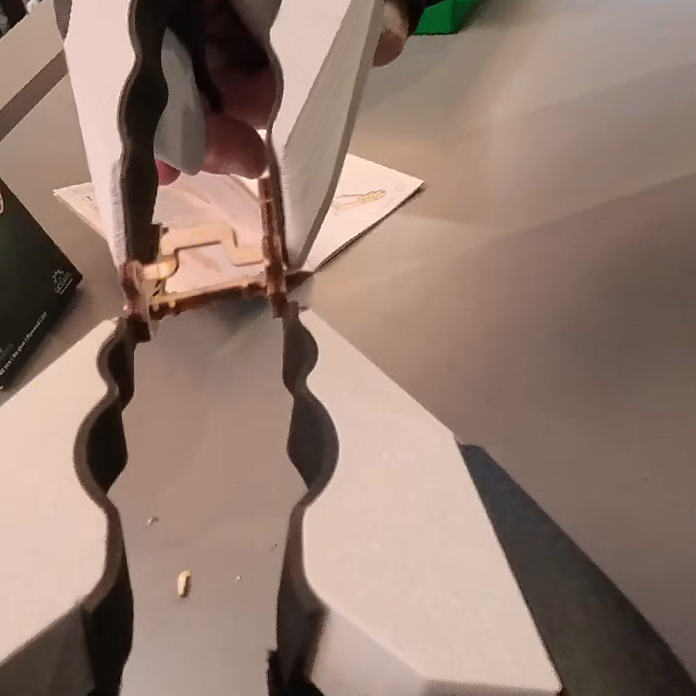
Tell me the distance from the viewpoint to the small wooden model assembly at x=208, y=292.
13.5 centimetres
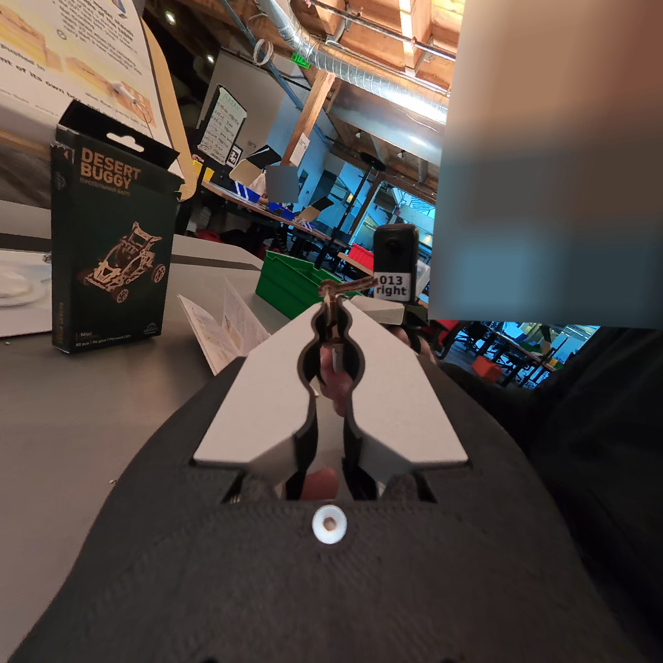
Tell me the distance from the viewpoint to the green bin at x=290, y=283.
59.9 centimetres
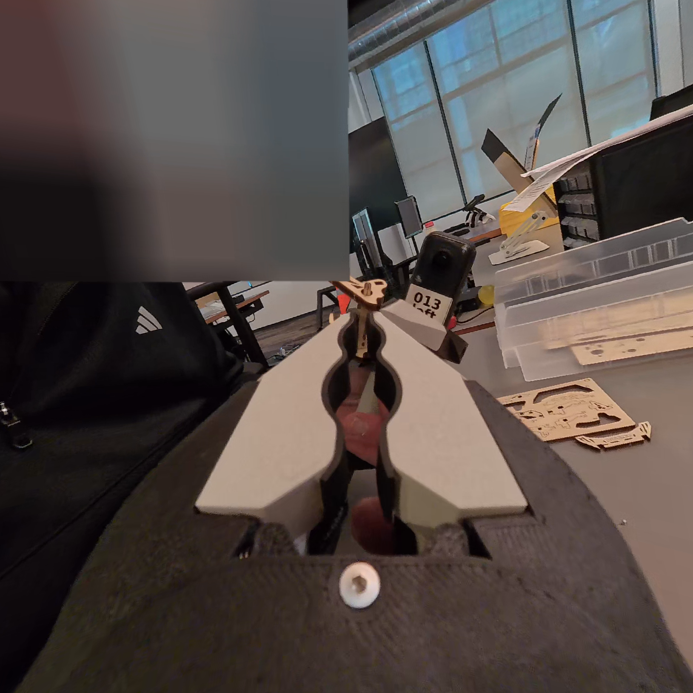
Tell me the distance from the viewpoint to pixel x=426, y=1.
338.8 centimetres
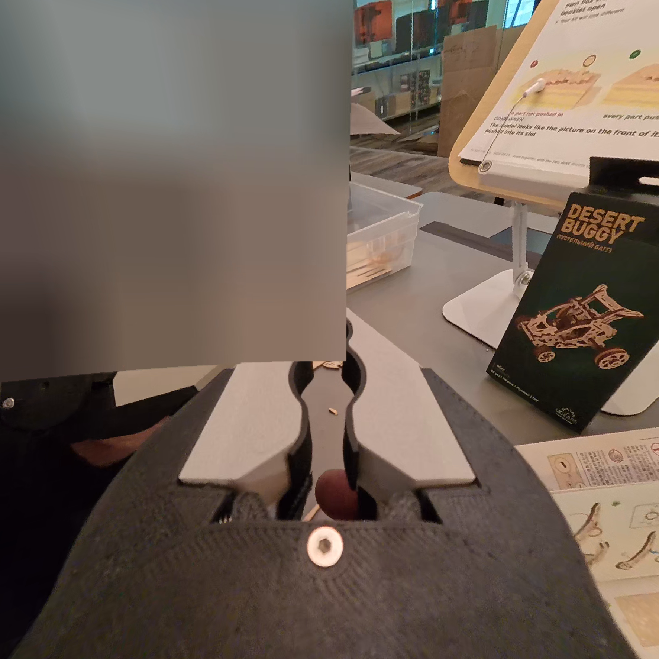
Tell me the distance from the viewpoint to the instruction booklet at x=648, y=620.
17.3 centimetres
